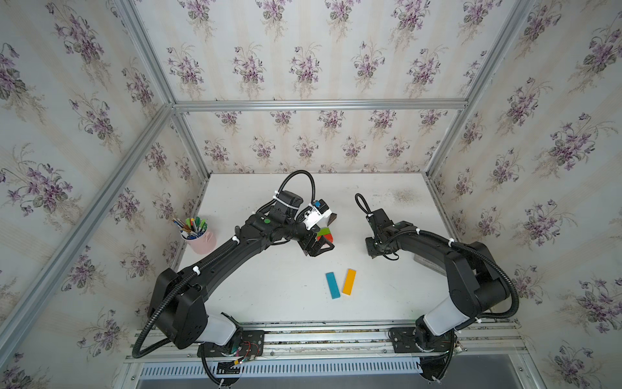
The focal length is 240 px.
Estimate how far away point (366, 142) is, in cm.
114.1
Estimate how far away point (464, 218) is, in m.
1.03
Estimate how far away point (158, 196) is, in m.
0.90
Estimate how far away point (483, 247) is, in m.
0.49
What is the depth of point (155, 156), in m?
0.88
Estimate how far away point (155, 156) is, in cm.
87.8
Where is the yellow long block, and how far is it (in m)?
(350, 277), 0.886 m
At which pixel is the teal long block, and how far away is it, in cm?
(330, 277), 87.2 cm
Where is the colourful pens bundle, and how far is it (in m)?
(193, 227), 0.901 m
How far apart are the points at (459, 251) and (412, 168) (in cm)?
83.9
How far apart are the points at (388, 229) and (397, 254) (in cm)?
12.6
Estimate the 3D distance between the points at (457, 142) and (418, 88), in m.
0.32
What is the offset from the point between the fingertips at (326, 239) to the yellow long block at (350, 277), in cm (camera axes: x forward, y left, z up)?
12.4, -9.7, -16.2
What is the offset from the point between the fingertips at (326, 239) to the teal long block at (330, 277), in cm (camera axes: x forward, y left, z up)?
11.0, -2.2, -16.1
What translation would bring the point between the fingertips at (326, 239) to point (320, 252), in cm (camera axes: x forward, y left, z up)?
-7.2, 2.1, -2.3
